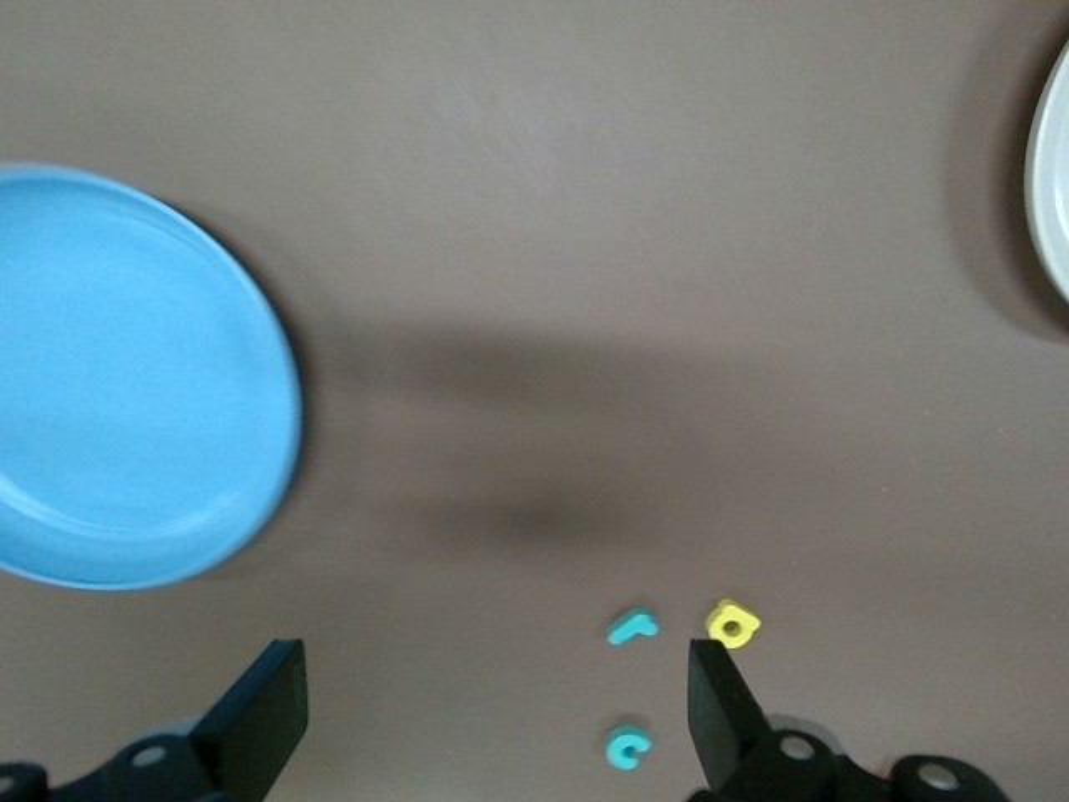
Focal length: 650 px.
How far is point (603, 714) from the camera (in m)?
0.381
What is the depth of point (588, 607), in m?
0.362
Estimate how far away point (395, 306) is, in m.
0.315
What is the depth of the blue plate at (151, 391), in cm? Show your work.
Actual size ≈ 18.5 cm
Opposite edges: (150, 197), (150, 585)
Apparent size = 585 - 197 = 388 px
Distance from the camera = focal length · actual size / apparent size = 650 · 18.5 / 388 = 31.0 cm
